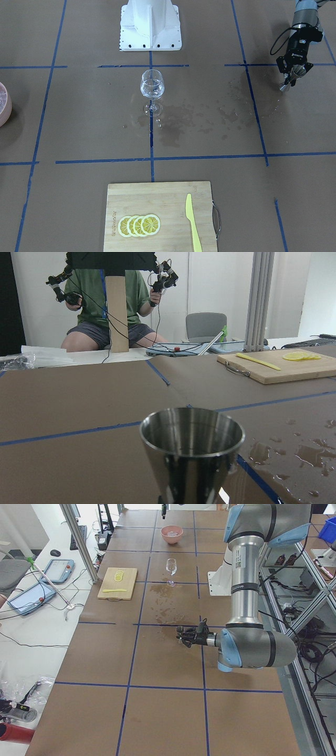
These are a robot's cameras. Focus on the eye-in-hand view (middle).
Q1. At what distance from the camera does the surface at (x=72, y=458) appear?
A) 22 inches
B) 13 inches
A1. B

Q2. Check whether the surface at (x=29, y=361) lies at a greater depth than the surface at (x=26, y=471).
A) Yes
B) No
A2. A

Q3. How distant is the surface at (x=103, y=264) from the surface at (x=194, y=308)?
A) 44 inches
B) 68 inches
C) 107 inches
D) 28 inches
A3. B

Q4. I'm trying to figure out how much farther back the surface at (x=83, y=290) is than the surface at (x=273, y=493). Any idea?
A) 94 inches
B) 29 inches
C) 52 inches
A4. C

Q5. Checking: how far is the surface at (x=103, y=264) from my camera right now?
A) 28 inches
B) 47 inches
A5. B

